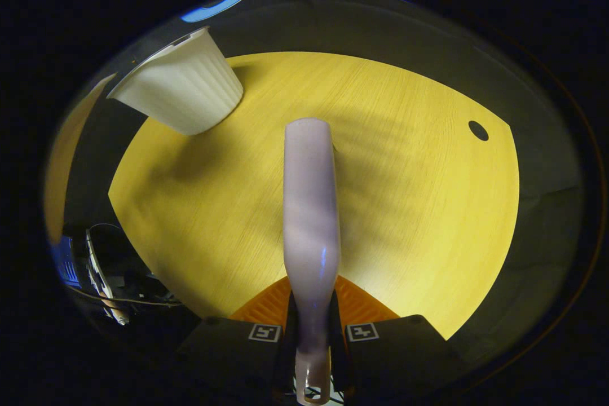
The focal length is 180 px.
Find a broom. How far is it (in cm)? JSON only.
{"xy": [310, 214], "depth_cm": 10.2}
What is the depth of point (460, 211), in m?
0.158
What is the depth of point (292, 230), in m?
0.102
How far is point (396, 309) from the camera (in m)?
0.162
